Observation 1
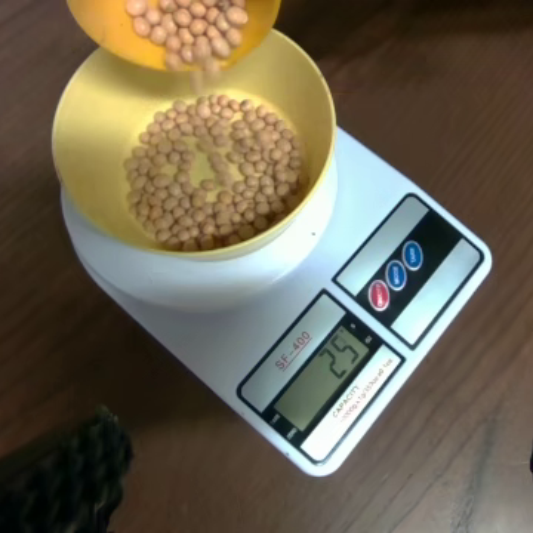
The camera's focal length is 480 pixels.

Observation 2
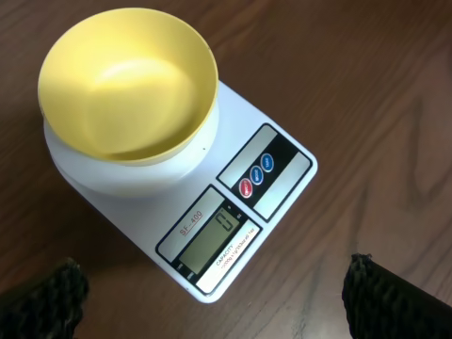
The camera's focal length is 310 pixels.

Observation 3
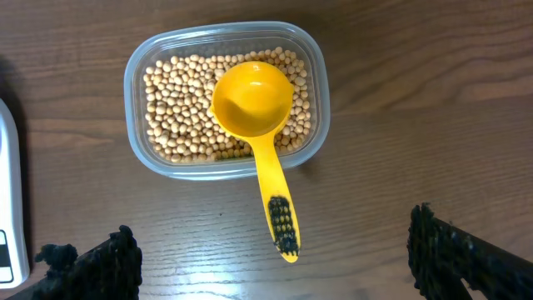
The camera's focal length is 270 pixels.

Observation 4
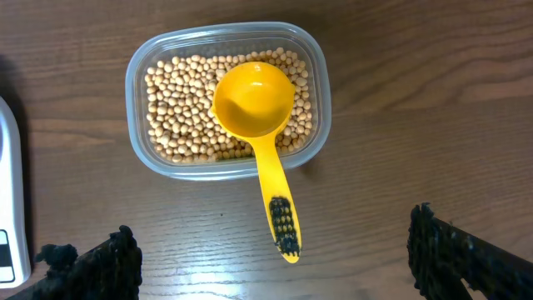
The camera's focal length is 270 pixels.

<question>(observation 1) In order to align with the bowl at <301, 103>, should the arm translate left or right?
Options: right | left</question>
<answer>left</answer>
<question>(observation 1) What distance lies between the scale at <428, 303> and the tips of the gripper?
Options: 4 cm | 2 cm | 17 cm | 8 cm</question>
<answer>17 cm</answer>
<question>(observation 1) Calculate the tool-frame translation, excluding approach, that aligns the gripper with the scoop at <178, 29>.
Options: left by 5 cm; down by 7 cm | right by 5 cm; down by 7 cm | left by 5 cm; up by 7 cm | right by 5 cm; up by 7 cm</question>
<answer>left by 5 cm; up by 7 cm</answer>
